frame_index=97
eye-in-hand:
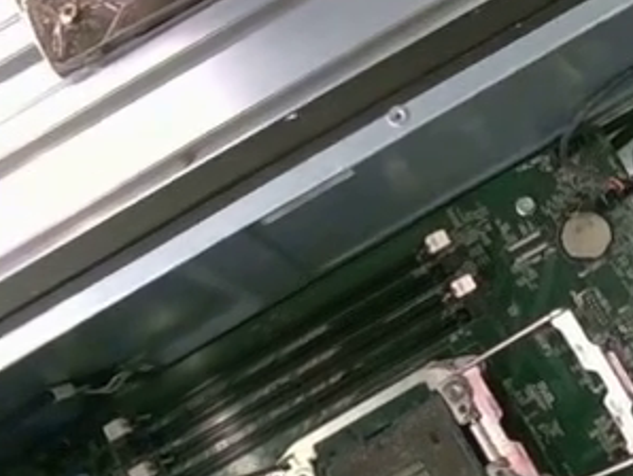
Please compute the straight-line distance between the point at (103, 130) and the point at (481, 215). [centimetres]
17.7
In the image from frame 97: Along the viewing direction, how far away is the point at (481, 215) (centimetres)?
34.6
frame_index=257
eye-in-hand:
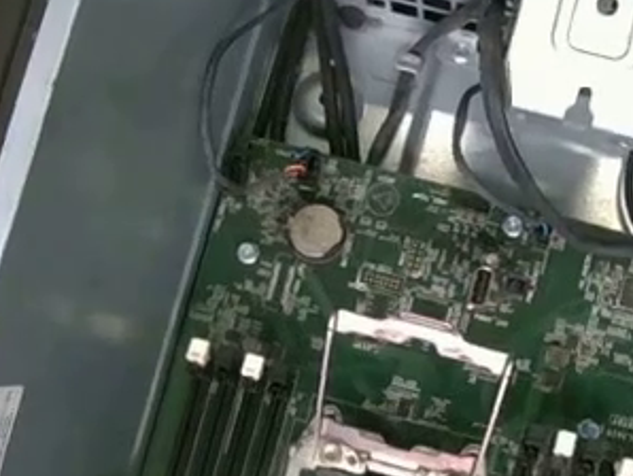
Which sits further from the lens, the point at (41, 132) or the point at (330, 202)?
point at (330, 202)
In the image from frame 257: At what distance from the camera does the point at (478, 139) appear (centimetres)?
33.6
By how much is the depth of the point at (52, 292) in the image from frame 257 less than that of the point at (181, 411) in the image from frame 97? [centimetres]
13.3
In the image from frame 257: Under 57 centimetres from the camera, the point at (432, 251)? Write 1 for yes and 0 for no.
1
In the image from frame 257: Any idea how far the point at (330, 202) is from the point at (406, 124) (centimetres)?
4.8
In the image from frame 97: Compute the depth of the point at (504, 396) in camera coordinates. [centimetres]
33.2
